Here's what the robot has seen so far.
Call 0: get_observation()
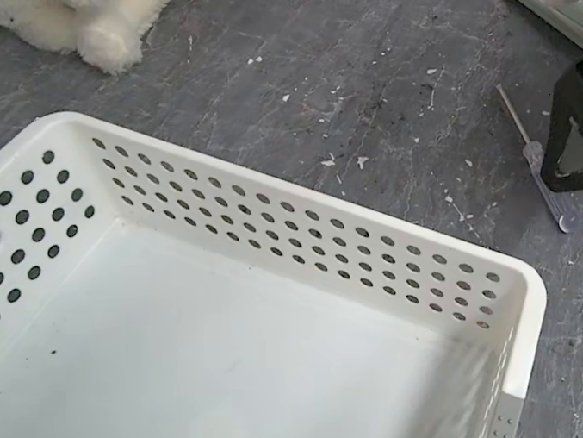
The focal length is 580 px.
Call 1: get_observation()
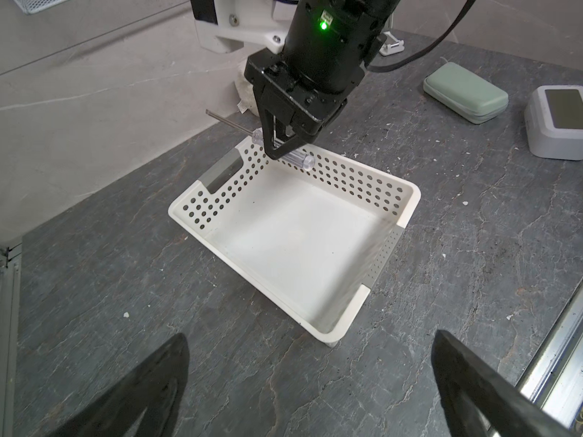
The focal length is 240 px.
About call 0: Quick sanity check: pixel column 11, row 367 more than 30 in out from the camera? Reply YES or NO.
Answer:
NO
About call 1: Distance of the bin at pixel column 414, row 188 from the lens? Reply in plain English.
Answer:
It's about 11.8 in away.
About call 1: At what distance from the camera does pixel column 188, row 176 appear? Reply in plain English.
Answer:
Its depth is about 21.2 in.
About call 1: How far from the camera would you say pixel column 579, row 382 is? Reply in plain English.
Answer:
The depth is 9.1 in.
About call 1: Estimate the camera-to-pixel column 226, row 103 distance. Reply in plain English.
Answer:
Pixel column 226, row 103 sits about 26.4 in away.
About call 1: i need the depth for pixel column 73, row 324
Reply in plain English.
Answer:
It's roughly 15.5 in from the lens.
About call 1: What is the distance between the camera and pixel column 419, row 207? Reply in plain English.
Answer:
Close to 14.8 in.
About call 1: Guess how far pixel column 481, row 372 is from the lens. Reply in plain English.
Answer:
About 2.6 in from the camera.
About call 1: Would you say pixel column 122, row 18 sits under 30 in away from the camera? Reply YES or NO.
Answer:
YES
